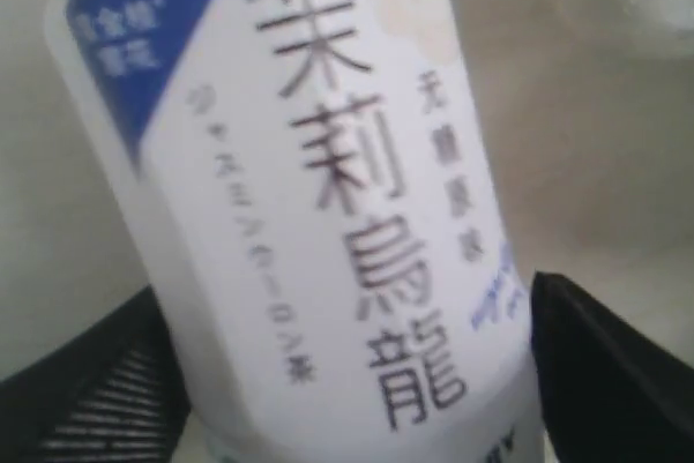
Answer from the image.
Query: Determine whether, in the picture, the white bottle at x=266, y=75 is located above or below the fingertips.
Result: Above.
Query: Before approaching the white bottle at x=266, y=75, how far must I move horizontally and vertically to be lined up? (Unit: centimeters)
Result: Left by 1.3 centimeters, up by 5.8 centimeters.
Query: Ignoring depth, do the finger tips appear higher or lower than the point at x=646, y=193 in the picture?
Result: Lower.
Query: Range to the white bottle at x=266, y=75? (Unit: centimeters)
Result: Approximately 6.5 centimeters.
